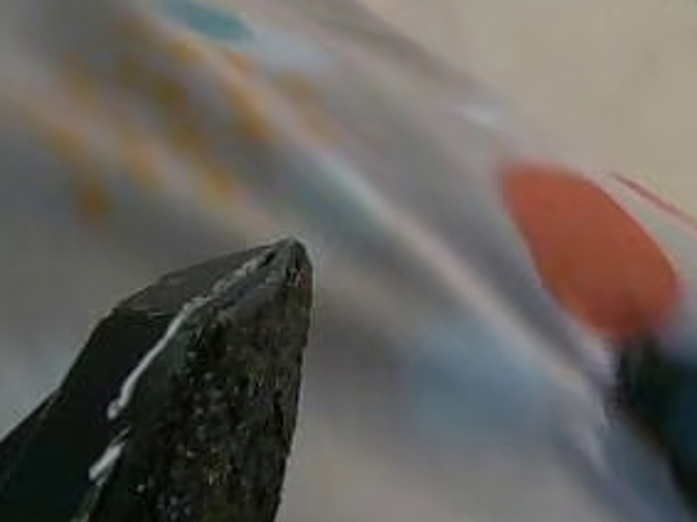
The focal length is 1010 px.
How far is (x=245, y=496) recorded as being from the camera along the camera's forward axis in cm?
9.2

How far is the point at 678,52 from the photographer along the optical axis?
902 millimetres

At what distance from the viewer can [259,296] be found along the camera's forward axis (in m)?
0.094

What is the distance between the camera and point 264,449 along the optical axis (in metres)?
0.098

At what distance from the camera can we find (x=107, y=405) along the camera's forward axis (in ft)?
0.246

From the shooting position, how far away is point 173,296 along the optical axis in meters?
0.091
